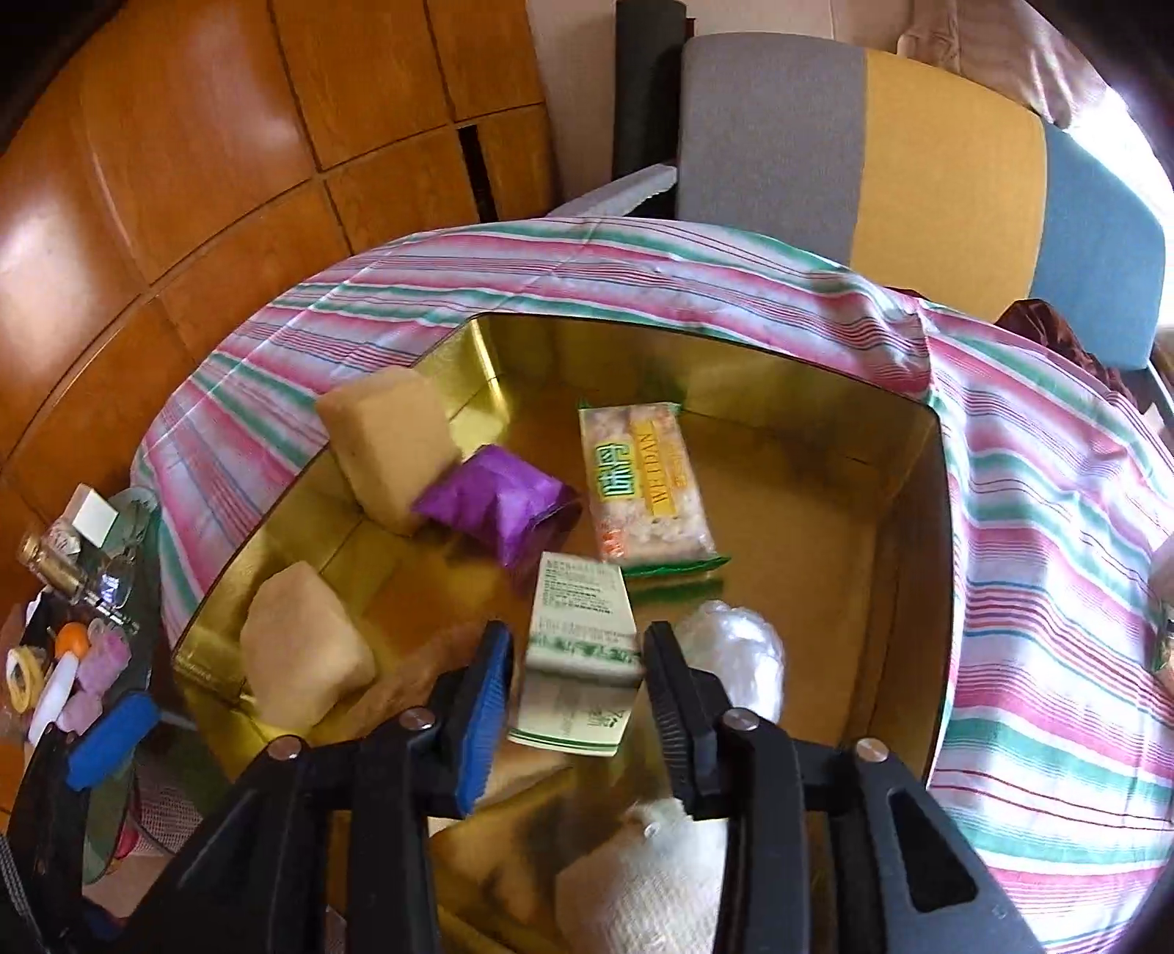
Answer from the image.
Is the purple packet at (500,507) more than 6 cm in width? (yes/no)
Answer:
no
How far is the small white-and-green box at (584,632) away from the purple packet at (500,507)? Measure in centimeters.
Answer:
9.7 cm
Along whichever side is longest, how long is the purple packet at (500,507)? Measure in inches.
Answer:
2.4 in
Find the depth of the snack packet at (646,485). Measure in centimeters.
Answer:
19.8 cm
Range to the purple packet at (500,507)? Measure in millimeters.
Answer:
192 mm
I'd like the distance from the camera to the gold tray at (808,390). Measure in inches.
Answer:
7.8 in
